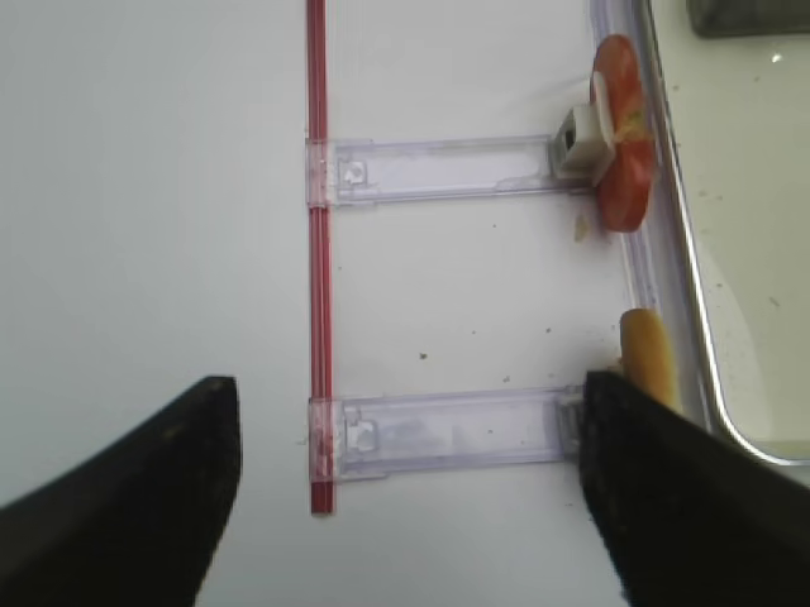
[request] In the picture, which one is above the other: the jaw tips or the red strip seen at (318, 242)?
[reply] the red strip seen at (318, 242)
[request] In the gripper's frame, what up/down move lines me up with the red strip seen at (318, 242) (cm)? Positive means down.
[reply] 3.4
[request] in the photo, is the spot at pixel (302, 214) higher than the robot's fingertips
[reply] yes
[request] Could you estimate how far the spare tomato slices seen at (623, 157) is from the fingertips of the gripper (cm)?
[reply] 20.2
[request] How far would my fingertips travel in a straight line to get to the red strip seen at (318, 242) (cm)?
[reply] 21.8
